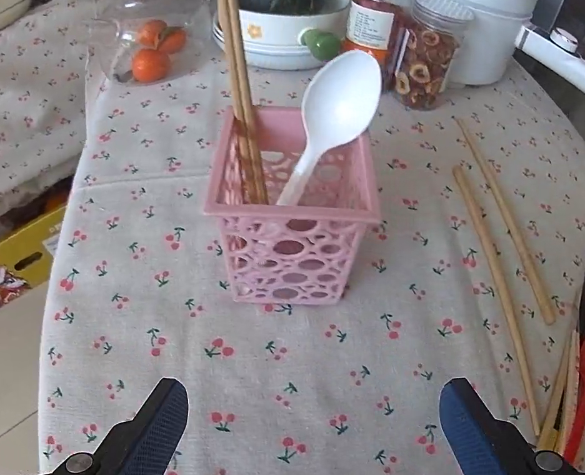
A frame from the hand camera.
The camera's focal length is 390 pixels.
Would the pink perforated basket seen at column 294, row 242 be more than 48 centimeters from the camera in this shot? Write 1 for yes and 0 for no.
0

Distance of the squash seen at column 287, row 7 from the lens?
It's about 35.9 centimeters away.

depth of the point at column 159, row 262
Close to 25.9 centimeters.

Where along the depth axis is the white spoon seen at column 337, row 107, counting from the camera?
About 19.0 centimeters.

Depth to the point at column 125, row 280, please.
Looks like 25.0 centimeters.

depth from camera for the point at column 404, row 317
About 24.4 centimeters.

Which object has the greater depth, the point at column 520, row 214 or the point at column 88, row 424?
That's the point at column 520, row 214.

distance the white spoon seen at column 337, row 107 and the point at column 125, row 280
Somewhere around 17.9 centimeters.

